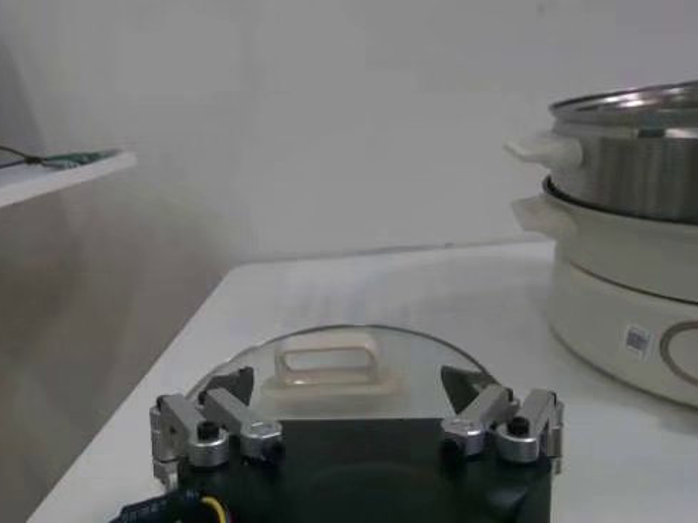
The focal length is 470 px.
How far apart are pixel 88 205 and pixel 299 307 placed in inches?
17.56

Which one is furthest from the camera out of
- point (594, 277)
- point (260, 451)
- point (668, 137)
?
point (594, 277)

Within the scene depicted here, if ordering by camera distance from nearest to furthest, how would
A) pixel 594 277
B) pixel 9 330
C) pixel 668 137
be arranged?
pixel 668 137
pixel 594 277
pixel 9 330

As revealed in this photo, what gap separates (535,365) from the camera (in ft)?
1.433

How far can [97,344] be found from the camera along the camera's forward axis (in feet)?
2.841

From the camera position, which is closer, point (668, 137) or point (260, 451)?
point (260, 451)

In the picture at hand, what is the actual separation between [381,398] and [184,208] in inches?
20.23

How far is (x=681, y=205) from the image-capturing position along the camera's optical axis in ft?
1.036

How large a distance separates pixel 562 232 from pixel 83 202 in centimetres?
73.8

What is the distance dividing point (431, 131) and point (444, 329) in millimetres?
327

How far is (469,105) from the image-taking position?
68.8 centimetres

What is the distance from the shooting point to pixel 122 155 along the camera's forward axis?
1.977 feet

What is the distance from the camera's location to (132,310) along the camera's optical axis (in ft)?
2.747

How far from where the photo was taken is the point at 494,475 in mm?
150

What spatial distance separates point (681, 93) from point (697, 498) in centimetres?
40.2

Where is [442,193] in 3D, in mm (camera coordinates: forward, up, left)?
(734, 104, -144)

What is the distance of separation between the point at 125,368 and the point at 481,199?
0.722 meters

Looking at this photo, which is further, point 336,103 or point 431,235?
point 431,235

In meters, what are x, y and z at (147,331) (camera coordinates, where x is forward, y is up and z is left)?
(0.849, -0.131, 0.378)

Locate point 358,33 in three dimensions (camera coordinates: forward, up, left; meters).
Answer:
(0.663, 0.322, -0.013)

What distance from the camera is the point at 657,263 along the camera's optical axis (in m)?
0.339

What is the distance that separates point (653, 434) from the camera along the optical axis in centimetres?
34.5

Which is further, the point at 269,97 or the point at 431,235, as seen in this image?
the point at 431,235
